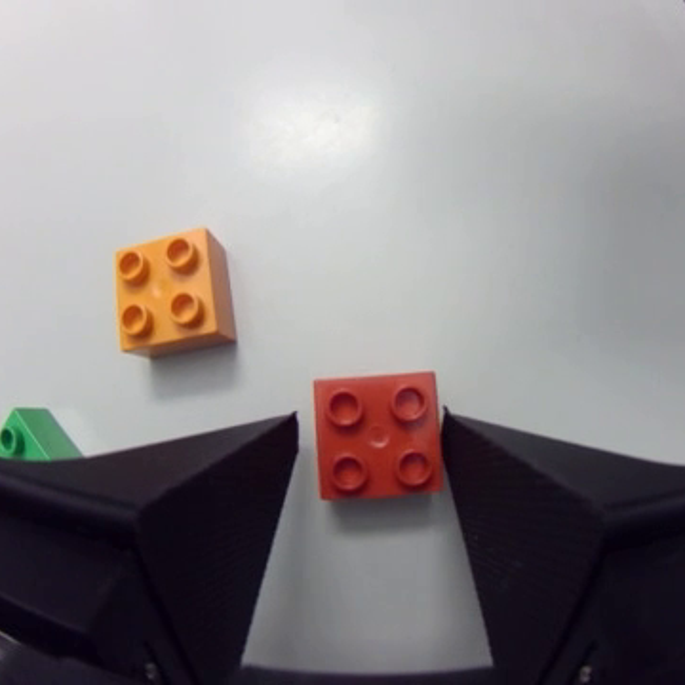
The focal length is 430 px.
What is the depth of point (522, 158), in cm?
14.4
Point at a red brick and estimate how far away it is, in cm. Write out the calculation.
Position in the image: (381, 438)
Opposite edges: (315, 440), (441, 432)
Apparent span = sqrt((441 - 315)^2 + (440 - 432)^2) = 126 px
Real span ≈ 3.5 cm
Depth = focal length * real span / apparent span = 430 * 3.5 / 126 = 11.9 cm
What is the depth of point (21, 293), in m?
0.13
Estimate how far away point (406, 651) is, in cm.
11.0
